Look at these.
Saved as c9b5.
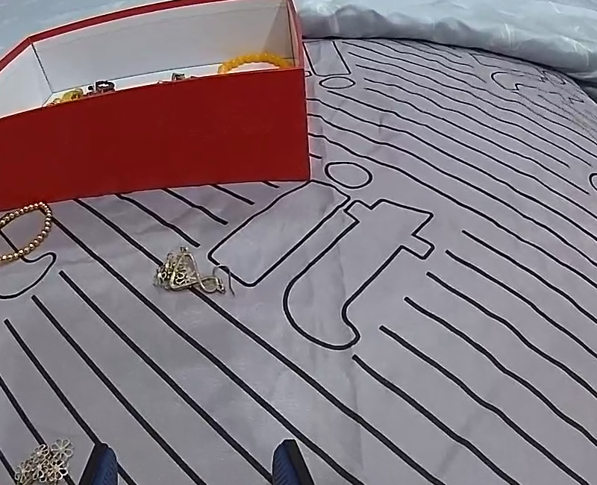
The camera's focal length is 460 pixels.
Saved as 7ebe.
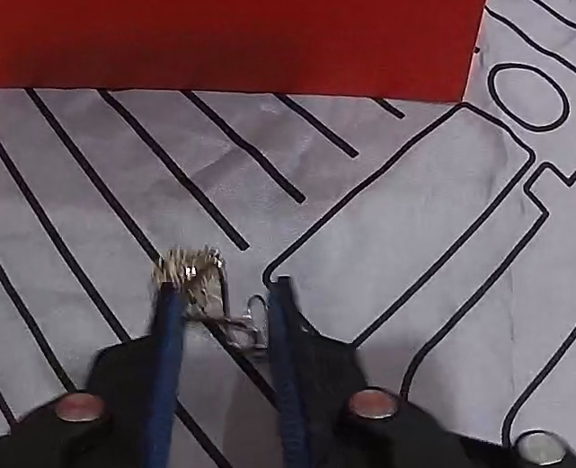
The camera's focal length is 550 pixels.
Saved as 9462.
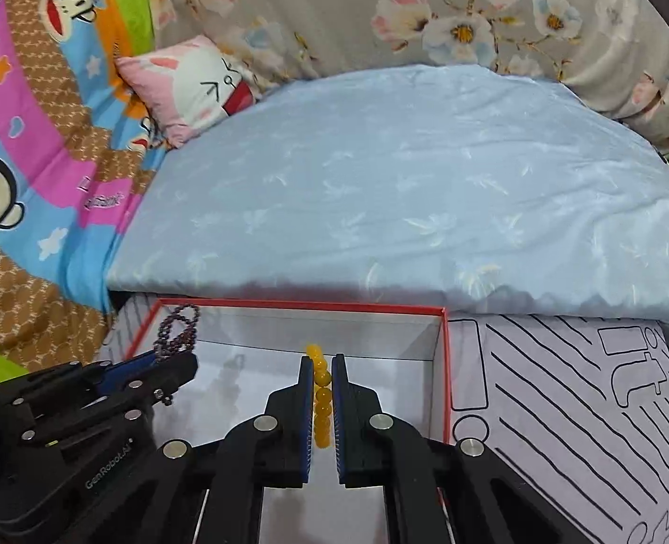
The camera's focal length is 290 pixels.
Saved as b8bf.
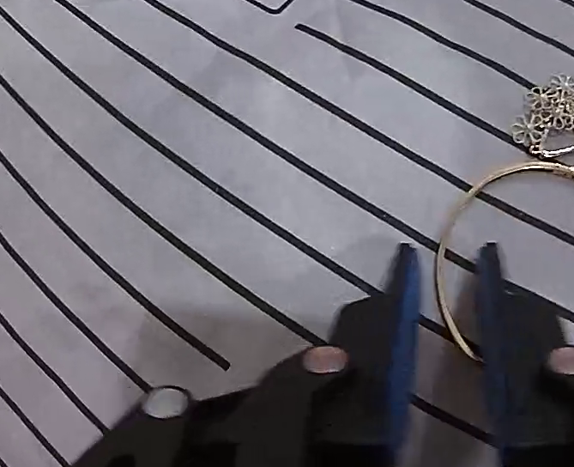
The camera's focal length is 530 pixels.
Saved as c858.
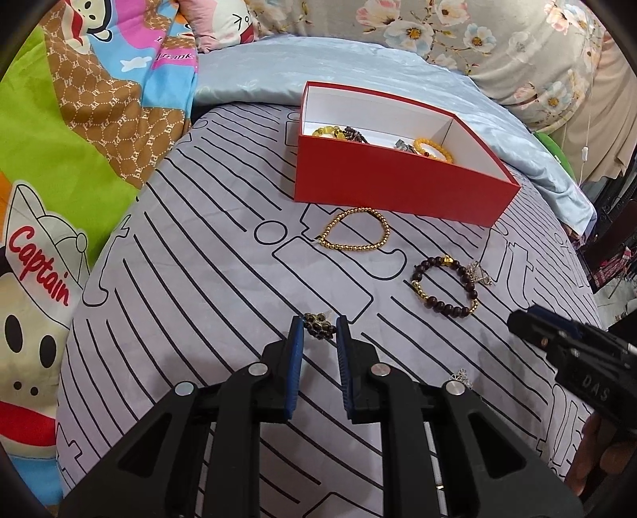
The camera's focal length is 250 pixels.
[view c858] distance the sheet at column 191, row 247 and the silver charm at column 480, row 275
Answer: 250 mm
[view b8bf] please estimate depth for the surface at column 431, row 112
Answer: 140 mm
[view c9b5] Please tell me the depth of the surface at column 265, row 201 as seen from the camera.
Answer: 238 mm
